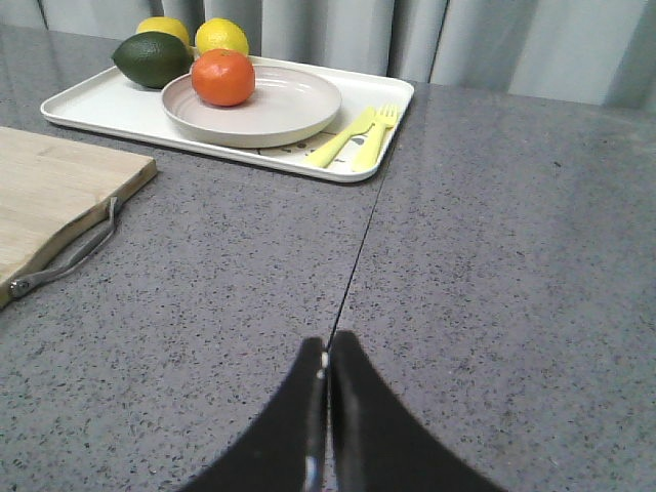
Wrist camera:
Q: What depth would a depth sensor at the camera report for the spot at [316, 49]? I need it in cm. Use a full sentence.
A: The estimated depth of the spot at [316, 49] from the camera is 75.7 cm.
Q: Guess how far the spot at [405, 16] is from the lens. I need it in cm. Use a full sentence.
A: The camera is separated from the spot at [405, 16] by 68.2 cm.
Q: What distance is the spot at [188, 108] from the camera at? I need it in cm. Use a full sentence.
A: Looking through the camera, the spot at [188, 108] is about 58.1 cm away.
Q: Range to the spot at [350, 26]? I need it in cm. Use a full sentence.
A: Relative to the camera, the spot at [350, 26] sits at a depth of 69.7 cm.
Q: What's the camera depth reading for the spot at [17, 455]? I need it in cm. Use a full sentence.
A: The distance between the camera and the spot at [17, 455] comes out to 25.6 cm.
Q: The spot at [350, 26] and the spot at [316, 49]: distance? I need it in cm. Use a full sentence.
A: Taking depth into account, the spot at [350, 26] and the spot at [316, 49] are 7.7 cm apart.
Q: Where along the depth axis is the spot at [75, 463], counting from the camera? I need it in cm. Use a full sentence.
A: The distance from the camera to the spot at [75, 463] is 25.5 cm.
